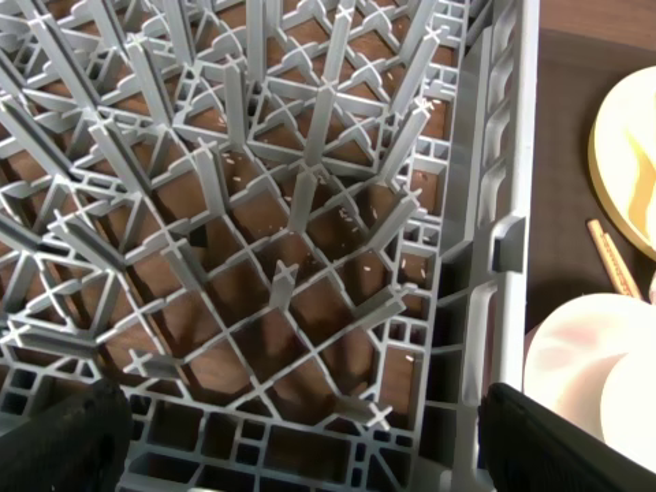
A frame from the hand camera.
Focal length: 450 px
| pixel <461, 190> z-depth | 293 millimeters. |
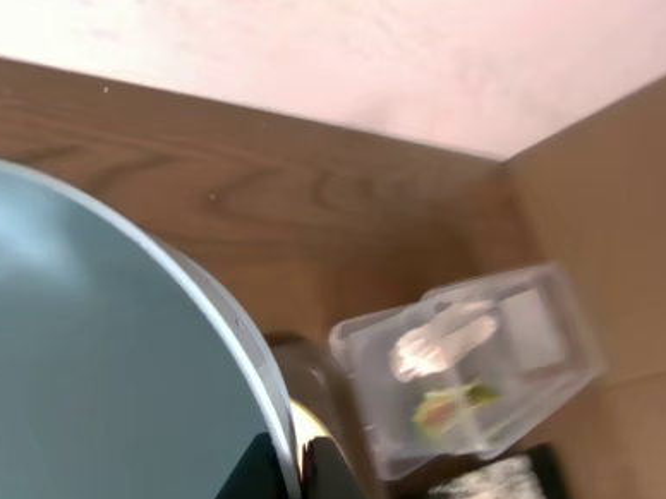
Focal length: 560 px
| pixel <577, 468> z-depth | 726 millimeters. |
